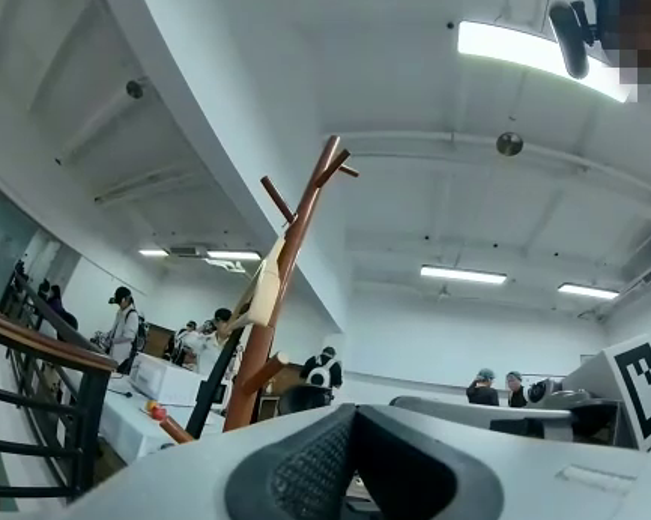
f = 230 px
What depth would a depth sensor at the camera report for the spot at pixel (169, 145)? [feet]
8.5
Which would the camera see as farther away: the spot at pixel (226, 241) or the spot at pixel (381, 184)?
spot at pixel (226, 241)
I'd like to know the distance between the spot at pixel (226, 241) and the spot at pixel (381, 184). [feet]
9.6
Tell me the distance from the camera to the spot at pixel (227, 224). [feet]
12.1
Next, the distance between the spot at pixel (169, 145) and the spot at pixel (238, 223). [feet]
4.9
